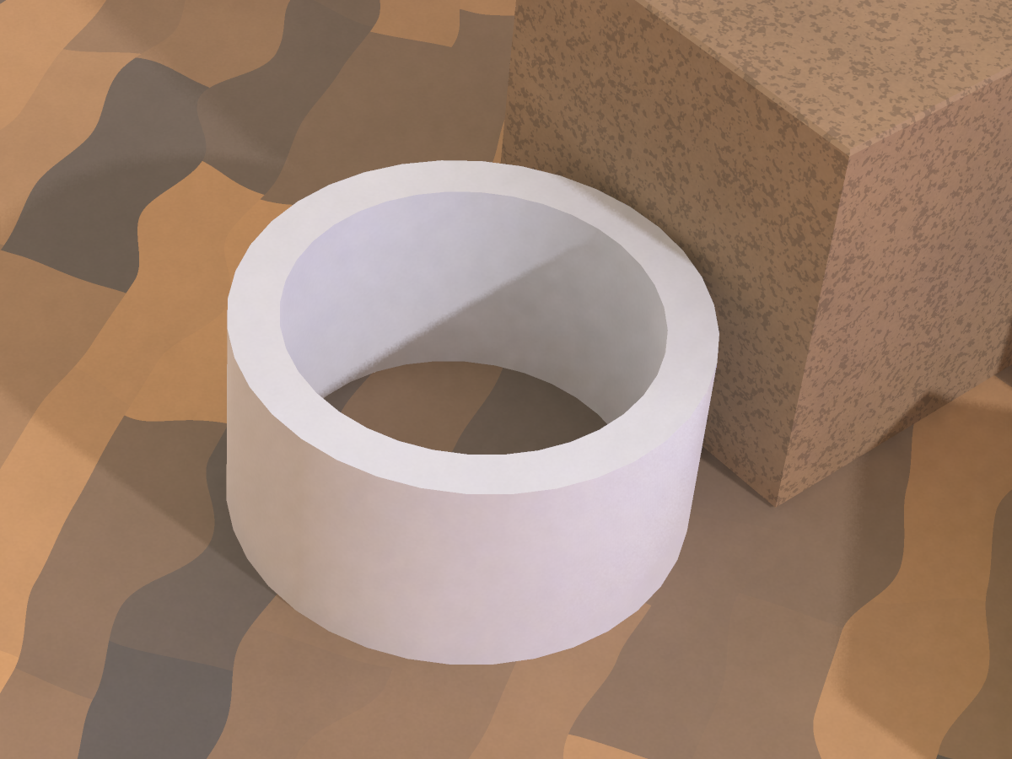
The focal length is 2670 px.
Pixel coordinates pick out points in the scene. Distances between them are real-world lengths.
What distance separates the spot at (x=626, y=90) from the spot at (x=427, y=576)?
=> 10.8cm.
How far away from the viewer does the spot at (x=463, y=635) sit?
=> 51.3cm.
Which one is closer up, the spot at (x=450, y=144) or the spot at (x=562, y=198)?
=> The spot at (x=562, y=198).
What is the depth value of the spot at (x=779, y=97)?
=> 50.1cm.
